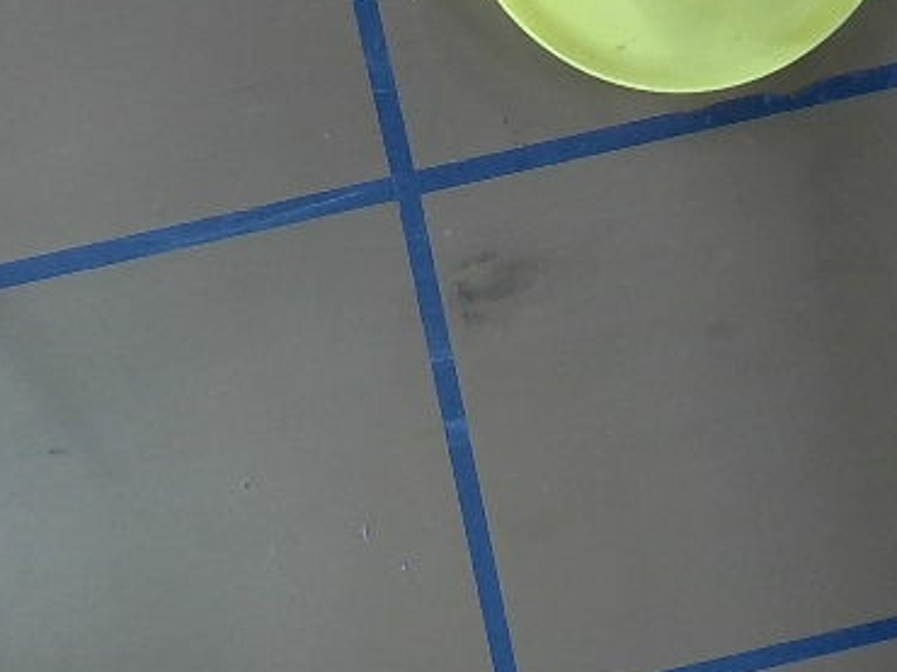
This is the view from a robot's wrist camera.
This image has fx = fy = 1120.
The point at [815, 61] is 0 millimetres above the table.
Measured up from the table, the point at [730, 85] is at 20 millimetres.
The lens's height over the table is 465 millimetres.
